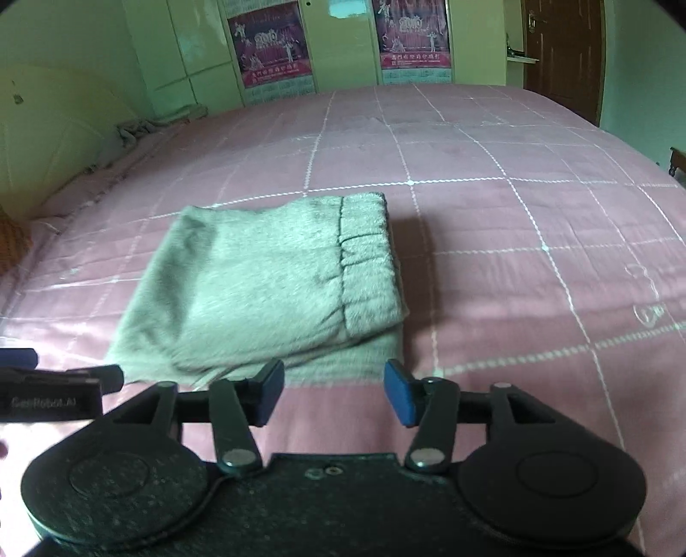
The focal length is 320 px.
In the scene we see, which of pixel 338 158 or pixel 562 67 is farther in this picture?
pixel 562 67

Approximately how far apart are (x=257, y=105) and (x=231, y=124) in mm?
262

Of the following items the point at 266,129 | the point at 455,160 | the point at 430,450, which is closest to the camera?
the point at 430,450

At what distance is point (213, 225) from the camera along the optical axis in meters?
0.37

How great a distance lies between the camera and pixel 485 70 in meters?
1.38

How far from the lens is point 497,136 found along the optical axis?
600 millimetres

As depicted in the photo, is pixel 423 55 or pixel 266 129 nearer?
pixel 266 129

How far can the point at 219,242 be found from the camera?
0.35 metres

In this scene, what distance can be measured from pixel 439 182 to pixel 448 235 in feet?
0.49

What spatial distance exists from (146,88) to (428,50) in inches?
67.34

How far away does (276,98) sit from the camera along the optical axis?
1.60 metres

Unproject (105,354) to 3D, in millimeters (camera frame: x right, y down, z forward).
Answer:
(-296, 76, 333)

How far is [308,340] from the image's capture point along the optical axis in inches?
9.72

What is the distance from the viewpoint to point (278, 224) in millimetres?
327

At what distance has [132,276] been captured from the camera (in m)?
0.44

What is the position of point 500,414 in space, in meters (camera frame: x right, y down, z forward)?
(0.044, 0.032, 0.075)

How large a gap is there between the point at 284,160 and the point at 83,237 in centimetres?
52.5

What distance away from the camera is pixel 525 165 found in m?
0.50

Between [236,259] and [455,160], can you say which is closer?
[236,259]

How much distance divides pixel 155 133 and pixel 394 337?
140.6 centimetres

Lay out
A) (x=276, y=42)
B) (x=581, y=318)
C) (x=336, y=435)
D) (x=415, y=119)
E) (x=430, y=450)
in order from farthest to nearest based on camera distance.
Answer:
(x=276, y=42) → (x=415, y=119) → (x=581, y=318) → (x=336, y=435) → (x=430, y=450)

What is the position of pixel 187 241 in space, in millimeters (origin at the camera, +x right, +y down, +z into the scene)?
(-178, -65, 357)

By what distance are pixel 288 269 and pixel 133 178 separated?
2.788 ft
